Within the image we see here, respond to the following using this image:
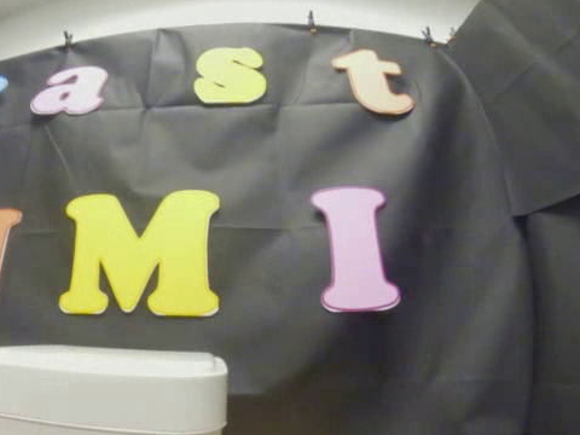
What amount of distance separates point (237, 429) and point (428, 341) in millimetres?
447

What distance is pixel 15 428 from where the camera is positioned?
0.18 meters

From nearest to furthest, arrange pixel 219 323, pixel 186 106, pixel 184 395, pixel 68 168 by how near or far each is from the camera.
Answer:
pixel 184 395, pixel 219 323, pixel 68 168, pixel 186 106

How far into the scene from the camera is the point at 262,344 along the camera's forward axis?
27.67 inches

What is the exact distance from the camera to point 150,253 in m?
0.76

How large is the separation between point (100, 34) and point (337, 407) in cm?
147.5

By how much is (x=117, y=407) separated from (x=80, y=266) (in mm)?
626

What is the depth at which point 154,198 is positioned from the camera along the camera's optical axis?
81.4cm

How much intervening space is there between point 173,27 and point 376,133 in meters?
0.74

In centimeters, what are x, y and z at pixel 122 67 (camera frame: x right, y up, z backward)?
(-44.1, 53.7, -99.6)

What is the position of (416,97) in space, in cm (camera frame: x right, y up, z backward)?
(35.8, 38.6, -97.6)

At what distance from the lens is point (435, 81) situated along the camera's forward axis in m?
0.99

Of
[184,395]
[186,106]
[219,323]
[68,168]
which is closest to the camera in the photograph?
[184,395]

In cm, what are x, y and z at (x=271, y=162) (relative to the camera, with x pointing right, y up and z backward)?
(-3.8, 14.5, -89.4)

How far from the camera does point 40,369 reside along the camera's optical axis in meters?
0.20

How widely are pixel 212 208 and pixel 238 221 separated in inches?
2.59

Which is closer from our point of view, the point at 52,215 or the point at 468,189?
the point at 52,215

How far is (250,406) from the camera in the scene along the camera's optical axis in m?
0.66

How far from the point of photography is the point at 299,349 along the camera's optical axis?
70.5cm

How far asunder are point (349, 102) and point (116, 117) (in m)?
0.59

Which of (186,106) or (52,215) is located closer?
(52,215)

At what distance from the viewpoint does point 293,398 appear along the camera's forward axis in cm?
67.9

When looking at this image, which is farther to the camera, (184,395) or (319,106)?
(319,106)
